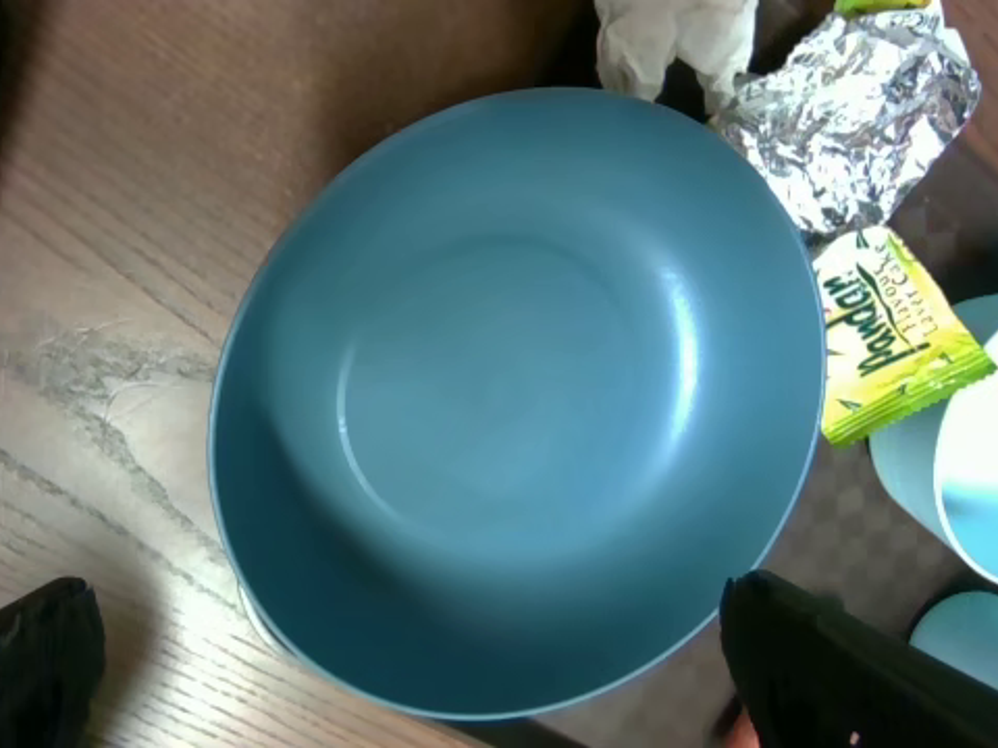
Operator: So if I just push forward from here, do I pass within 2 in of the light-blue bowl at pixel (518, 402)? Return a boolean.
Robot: False
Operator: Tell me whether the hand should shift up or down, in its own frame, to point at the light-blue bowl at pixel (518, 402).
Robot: down
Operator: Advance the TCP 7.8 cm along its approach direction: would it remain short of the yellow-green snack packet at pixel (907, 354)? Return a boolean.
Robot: True
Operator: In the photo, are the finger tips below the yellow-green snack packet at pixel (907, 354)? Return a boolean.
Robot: True
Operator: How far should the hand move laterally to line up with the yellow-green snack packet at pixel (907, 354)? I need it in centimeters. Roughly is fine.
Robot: 17 right
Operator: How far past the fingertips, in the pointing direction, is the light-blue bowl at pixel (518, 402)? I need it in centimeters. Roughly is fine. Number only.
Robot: 16
